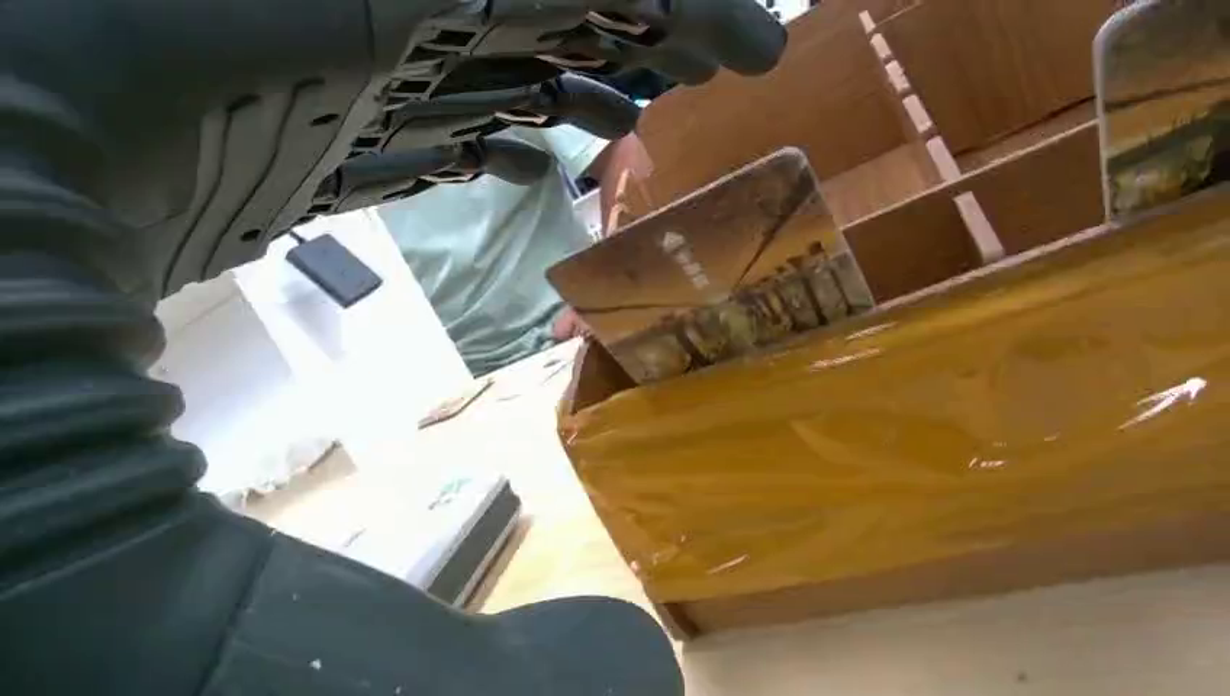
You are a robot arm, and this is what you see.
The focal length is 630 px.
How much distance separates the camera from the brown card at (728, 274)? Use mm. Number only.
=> 124
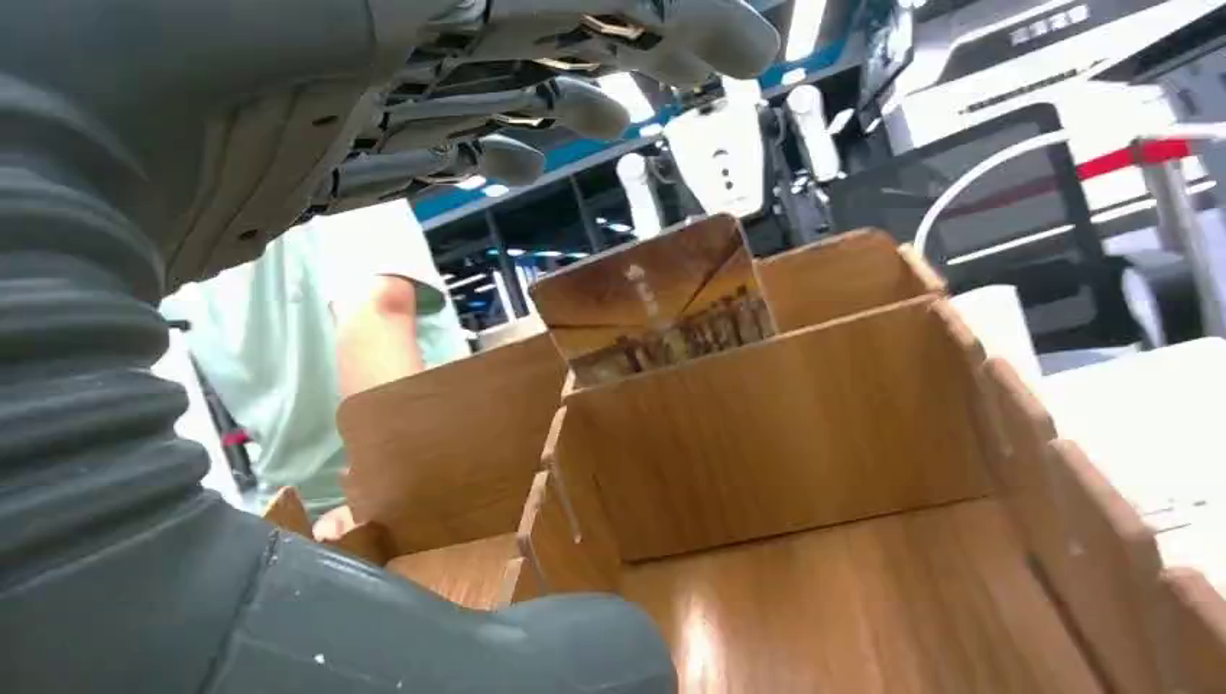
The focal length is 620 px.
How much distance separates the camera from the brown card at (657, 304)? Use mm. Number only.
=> 150
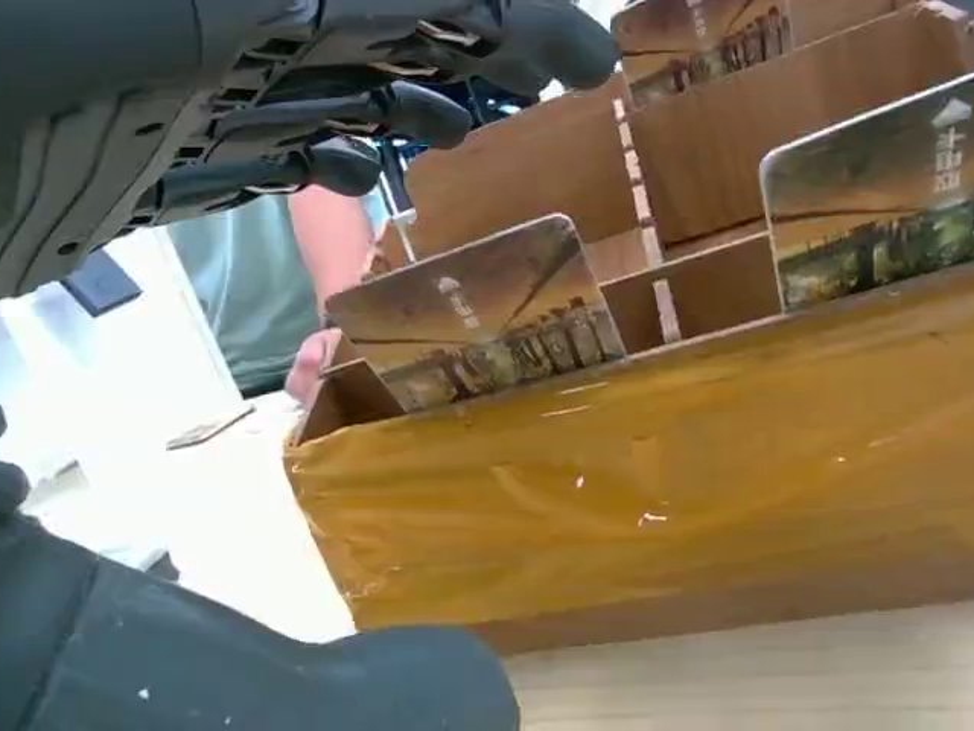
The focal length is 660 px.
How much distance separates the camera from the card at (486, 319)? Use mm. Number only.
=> 133
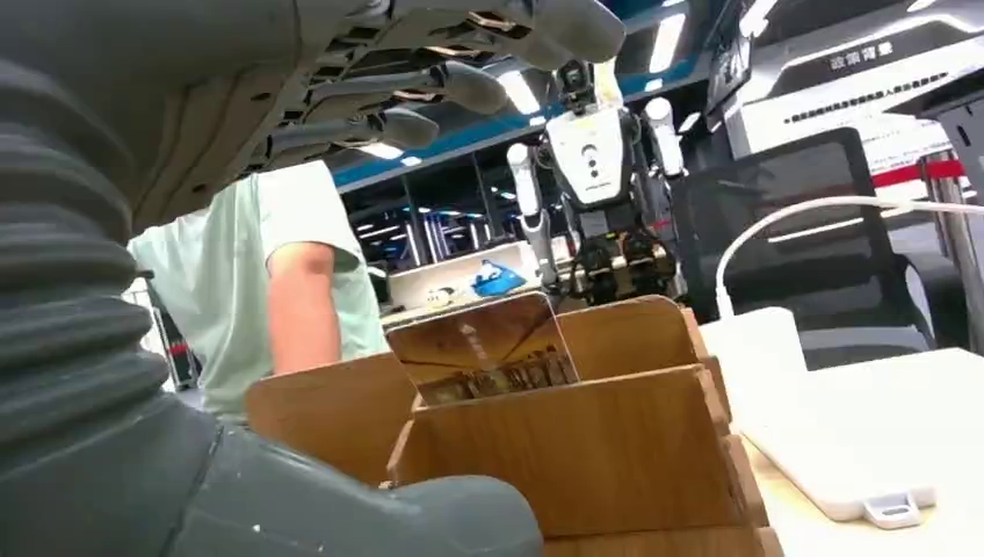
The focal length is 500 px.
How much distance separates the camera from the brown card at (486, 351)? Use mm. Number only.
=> 154
